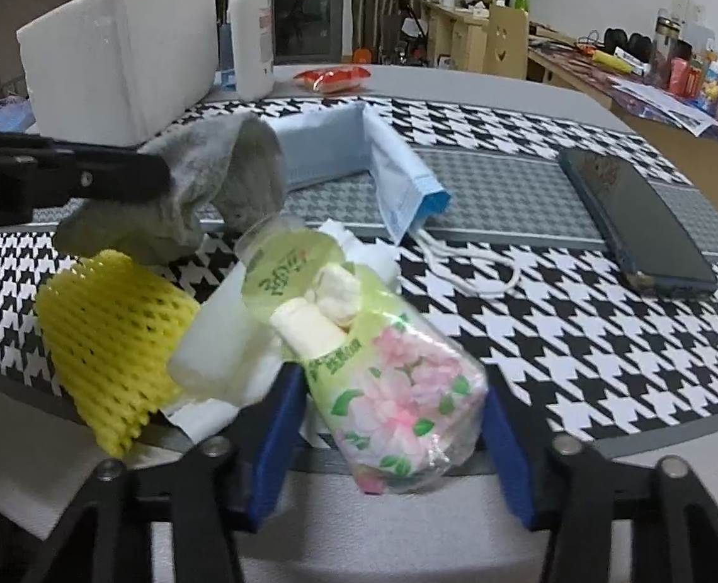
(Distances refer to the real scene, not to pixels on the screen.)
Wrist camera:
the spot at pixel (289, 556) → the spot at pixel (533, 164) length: 12 in
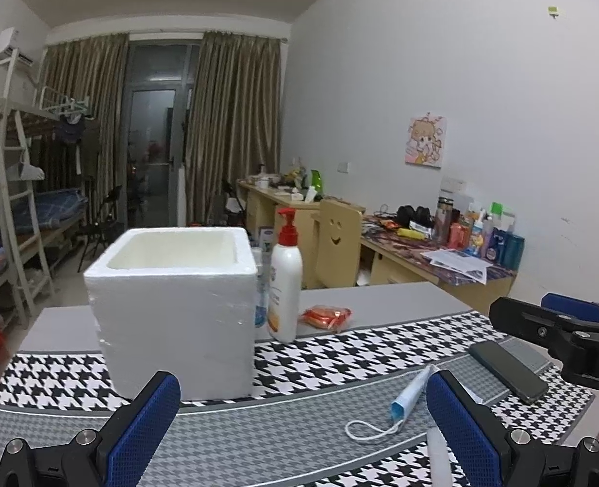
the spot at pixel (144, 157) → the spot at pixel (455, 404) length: 161 in
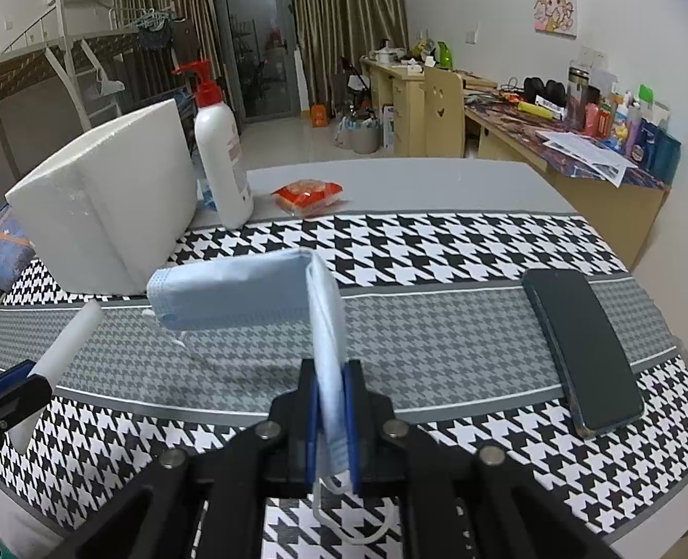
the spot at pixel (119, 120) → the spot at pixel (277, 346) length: 14 in
